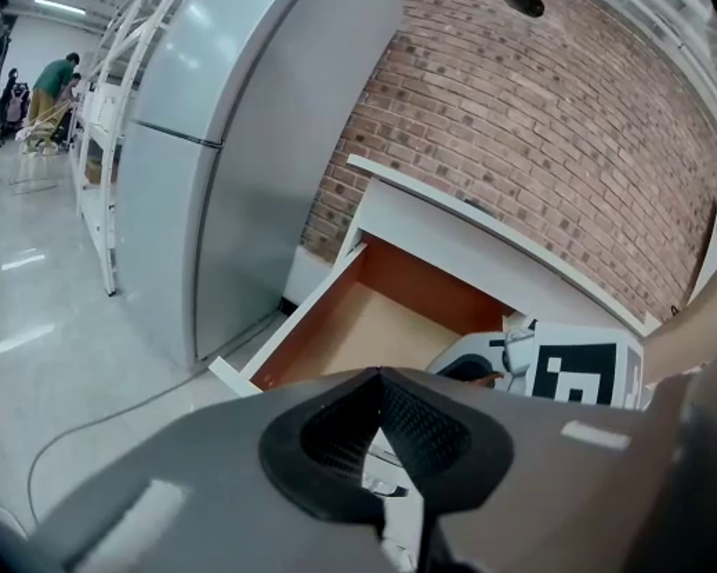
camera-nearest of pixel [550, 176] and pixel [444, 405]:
pixel [444, 405]
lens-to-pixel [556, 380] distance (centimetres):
8.9
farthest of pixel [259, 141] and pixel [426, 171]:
pixel [426, 171]
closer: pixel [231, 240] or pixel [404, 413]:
pixel [404, 413]
